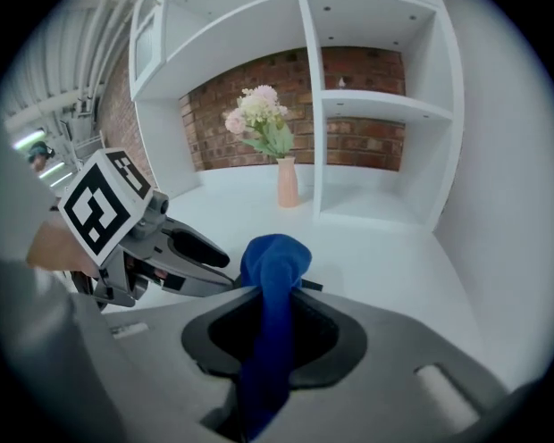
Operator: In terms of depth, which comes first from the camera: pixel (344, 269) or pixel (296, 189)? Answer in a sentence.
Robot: In the comparison between pixel (344, 269) and pixel (296, 189), the closer to the camera is pixel (344, 269).
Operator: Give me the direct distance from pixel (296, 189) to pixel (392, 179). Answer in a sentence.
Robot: A straight line from pixel (296, 189) to pixel (392, 179) would be 356 mm long.
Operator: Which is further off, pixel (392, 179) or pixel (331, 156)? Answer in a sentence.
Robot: Of pixel (392, 179) and pixel (331, 156), the more distant from the viewpoint is pixel (331, 156).
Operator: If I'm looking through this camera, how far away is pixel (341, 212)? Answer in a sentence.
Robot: From where the picture was taken, pixel (341, 212) is about 297 mm away.
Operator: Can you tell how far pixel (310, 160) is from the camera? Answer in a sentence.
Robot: The z-distance from the camera to pixel (310, 160) is 529 mm.
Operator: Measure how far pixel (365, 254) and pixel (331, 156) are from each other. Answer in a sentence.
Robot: Going straight from pixel (365, 254) to pixel (331, 156) covers 433 mm.
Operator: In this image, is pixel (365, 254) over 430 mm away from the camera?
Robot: nope
